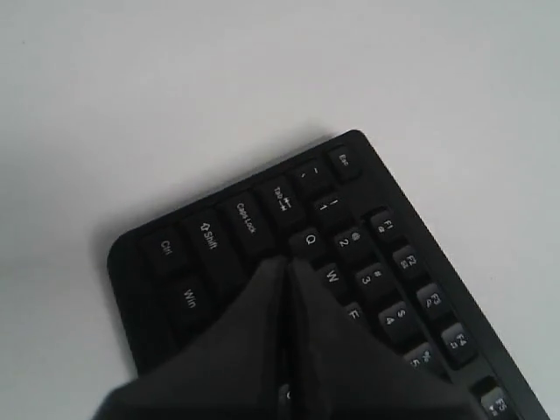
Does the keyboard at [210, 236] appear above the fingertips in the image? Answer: Yes.
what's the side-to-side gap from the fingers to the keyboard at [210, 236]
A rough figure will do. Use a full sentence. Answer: In the left-right direction, the keyboard at [210, 236] is displaced from the claw by 32 millimetres left.
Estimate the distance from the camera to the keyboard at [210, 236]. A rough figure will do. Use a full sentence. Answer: The photo places the keyboard at [210, 236] at a depth of 195 millimetres.
